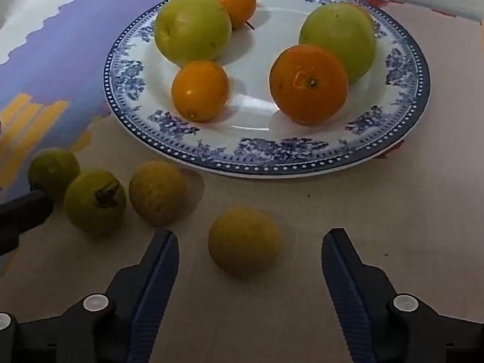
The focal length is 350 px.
The green fruit at pixel (193, 29), when compared with the larger orange at pixel (308, 79) in the photo, sits on the left.
Going from the plate at pixel (252, 140) to the larger orange at pixel (308, 79) in camera left/right, up/down and forward/back terms: 2.7 cm right, 3.0 cm up and 0.8 cm back.
the on-screen vertical direction for getting the green fruit at pixel (193, 29) to the plate at pixel (252, 140) is down
